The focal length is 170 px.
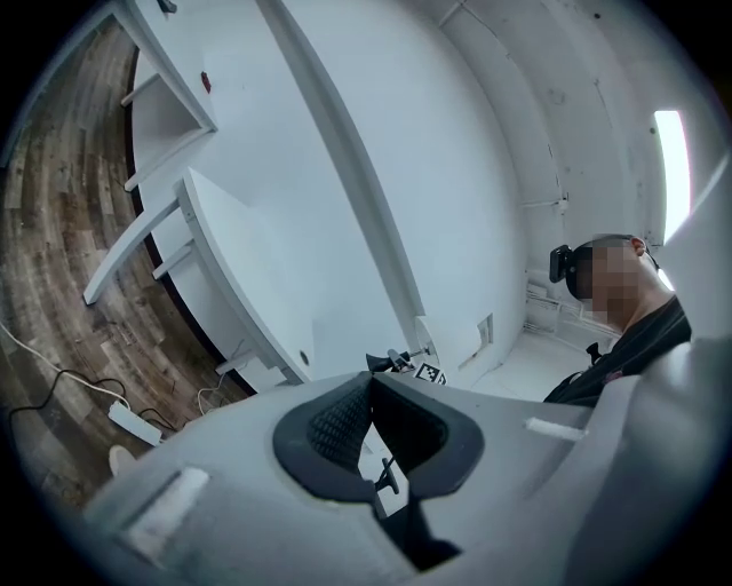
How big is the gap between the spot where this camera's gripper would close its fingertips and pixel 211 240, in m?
0.496

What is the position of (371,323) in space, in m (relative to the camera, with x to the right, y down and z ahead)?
(0.022, 0.247, 1.210)

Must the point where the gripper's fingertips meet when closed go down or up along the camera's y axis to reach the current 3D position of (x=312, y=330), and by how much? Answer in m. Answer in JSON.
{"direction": "down", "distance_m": 0.218}

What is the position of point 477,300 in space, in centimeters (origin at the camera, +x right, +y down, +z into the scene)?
(96.0, 10.5, 137.4)

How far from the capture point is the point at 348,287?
1096mm

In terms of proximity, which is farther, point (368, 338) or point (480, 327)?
point (480, 327)

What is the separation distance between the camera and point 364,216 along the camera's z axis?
3.386 ft

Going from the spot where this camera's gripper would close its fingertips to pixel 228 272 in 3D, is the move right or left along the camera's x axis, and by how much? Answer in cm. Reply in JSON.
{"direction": "left", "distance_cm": 36.6}

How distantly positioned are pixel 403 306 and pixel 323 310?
1.893 ft

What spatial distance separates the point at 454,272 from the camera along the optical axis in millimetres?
1195

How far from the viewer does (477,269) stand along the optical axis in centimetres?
128.4

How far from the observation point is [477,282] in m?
1.316

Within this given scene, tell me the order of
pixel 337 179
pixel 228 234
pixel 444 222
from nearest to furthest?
pixel 228 234, pixel 337 179, pixel 444 222

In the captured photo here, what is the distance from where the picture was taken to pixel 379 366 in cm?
51.6

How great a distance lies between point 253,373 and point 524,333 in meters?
3.183

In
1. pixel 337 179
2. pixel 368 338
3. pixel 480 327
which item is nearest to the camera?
pixel 337 179

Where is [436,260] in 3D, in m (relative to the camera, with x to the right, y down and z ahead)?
(0.456, -0.188, 1.107)

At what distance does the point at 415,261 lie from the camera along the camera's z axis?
3.448 feet

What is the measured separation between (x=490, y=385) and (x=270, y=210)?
2.685 meters

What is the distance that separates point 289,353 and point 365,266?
2.404 feet

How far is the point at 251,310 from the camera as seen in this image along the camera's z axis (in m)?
0.414

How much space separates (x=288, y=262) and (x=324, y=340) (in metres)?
0.555

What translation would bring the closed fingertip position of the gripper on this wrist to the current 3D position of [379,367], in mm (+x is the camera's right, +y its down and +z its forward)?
(27, 197, 406)

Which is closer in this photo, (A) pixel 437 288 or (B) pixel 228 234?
(B) pixel 228 234

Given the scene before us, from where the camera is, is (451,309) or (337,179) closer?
(337,179)

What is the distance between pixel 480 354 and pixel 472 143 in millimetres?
2019

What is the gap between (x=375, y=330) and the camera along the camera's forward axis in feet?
4.058
